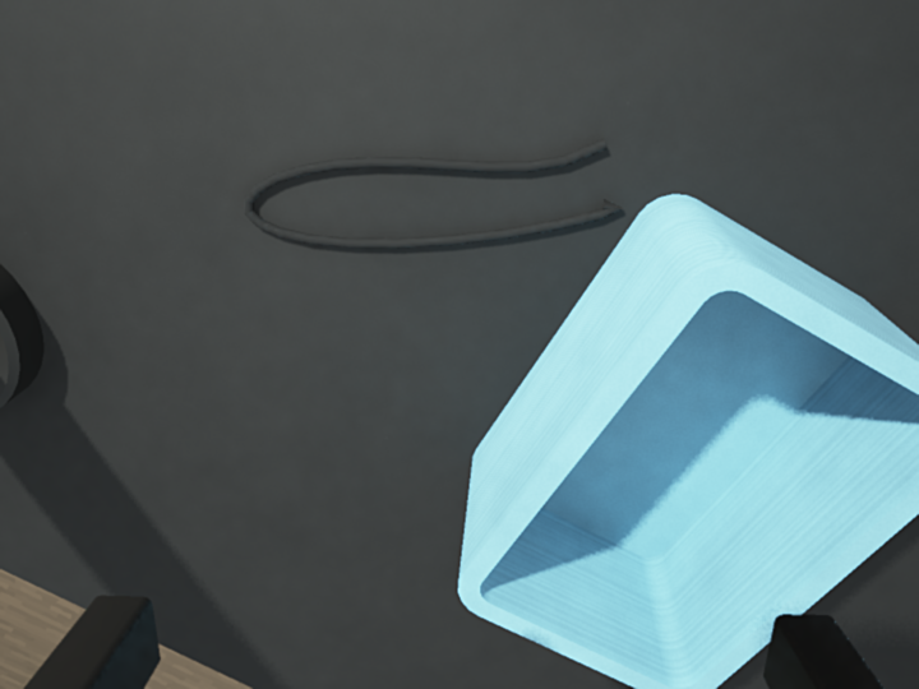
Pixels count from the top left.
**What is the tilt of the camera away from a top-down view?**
approx. 27 deg

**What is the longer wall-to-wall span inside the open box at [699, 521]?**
approx. 14.7 cm

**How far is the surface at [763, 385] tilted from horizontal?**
approx. 0 deg

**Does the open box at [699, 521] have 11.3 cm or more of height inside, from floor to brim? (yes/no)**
no

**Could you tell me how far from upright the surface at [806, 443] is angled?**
approx. 0 deg

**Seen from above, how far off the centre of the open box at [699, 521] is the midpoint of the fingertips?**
approx. 9.9 cm

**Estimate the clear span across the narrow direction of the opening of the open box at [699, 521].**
approx. 9.7 cm

